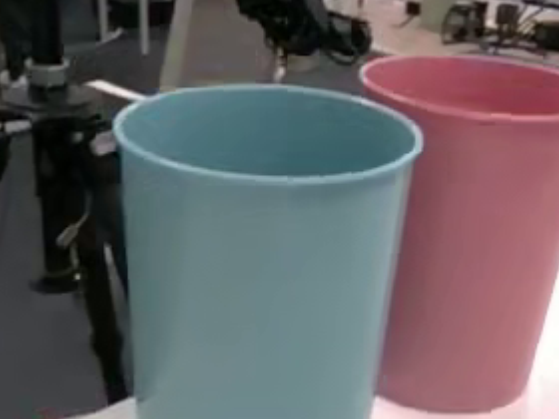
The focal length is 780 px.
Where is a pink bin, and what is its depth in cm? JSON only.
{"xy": [486, 230], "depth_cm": 49.0}
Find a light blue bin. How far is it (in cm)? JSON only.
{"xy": [266, 310], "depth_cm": 38.3}
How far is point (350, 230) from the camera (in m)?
0.374
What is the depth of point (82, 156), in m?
0.794
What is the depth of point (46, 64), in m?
0.788
